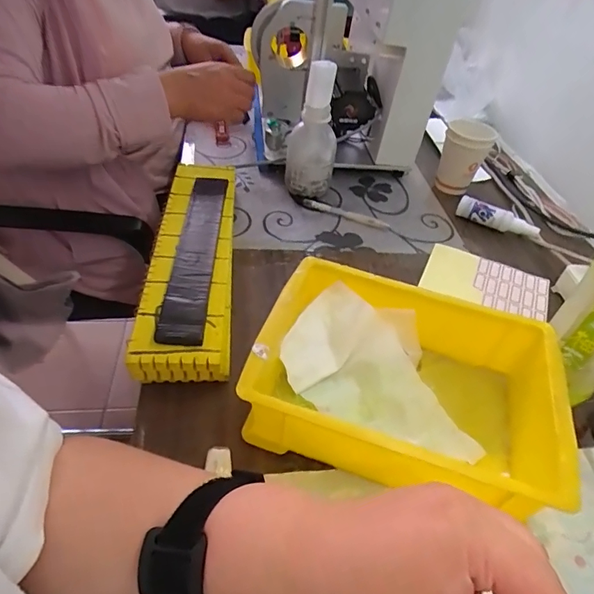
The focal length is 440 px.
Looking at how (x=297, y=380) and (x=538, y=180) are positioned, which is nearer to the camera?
(x=297, y=380)

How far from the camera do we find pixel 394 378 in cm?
41.2

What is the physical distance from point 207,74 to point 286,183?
0.605ft

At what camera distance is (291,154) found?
64.2 cm

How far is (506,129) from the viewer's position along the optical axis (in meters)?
0.881

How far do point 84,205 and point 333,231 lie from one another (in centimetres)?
38.9

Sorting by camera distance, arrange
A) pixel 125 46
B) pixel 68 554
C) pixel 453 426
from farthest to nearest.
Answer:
pixel 125 46 > pixel 453 426 > pixel 68 554

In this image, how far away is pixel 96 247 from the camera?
2.311 feet

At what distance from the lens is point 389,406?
39.7 centimetres

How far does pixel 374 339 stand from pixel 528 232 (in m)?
0.356

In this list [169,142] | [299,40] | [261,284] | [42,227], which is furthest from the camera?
[299,40]

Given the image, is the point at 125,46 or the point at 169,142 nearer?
the point at 125,46

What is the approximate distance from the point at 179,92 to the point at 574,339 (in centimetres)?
57.1

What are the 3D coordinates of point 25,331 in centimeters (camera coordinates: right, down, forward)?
(-48.4, 6.1, 78.7)

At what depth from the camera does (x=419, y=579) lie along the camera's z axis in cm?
17.5

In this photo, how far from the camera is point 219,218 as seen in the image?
53.2 centimetres

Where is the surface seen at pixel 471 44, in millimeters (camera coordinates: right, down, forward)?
(372, -537, 940)

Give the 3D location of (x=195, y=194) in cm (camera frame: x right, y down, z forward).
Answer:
(-13.1, -13.3, 57.1)

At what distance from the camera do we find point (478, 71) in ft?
3.123

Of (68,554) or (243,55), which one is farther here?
(243,55)

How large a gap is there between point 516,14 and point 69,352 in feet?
4.560

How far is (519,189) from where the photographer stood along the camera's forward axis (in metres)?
0.744

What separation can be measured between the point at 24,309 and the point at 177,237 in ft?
1.335
